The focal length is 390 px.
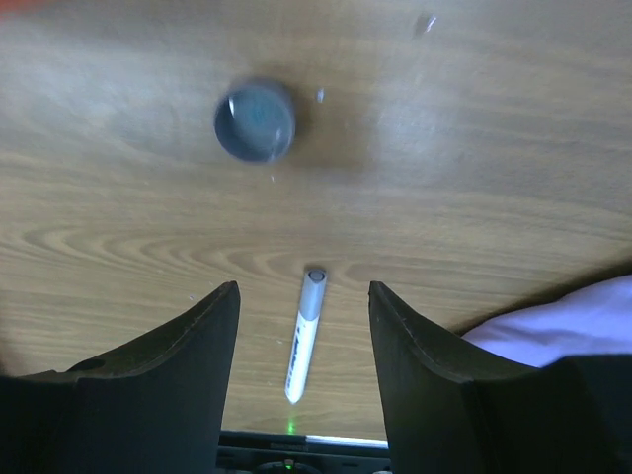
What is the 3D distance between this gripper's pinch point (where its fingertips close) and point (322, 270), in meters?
0.07

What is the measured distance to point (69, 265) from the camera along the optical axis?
21.5 centimetres

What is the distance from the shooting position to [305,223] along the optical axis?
19.9 centimetres

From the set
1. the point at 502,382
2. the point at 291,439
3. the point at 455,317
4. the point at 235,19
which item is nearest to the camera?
the point at 502,382

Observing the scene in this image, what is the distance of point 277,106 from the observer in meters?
0.15

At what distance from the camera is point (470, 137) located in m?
0.17

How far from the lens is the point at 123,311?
238 mm

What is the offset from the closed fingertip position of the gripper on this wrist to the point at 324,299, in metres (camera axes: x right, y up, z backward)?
(0.009, -0.017, -0.083)

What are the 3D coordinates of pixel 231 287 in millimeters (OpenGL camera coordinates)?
(-31, -17, -138)

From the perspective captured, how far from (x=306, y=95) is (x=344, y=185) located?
4.6 centimetres

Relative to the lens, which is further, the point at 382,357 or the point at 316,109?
the point at 316,109

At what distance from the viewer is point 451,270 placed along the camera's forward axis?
21.8cm

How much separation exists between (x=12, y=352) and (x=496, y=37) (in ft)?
1.11

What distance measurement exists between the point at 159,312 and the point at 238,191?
104 mm

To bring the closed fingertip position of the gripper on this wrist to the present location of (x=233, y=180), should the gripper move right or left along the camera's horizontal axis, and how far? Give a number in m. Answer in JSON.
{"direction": "left", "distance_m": 0.034}

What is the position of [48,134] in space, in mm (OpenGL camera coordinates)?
(-120, 46, -170)

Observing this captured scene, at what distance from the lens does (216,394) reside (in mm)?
113

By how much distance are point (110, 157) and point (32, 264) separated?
9.2cm

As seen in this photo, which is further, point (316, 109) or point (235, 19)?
point (316, 109)

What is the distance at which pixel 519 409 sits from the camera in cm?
4.3

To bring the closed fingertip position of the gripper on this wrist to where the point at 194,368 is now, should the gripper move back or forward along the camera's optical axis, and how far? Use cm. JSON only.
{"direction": "back", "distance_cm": 5.5}

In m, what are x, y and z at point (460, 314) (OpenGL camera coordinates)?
(0.088, -0.047, -0.240)

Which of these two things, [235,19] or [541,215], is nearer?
[235,19]

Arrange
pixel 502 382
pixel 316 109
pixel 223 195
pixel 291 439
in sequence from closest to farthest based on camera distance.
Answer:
pixel 502 382, pixel 316 109, pixel 223 195, pixel 291 439

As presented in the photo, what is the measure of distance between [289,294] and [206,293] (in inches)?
1.93

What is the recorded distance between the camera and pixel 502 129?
0.17m

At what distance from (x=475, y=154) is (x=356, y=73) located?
0.218 feet
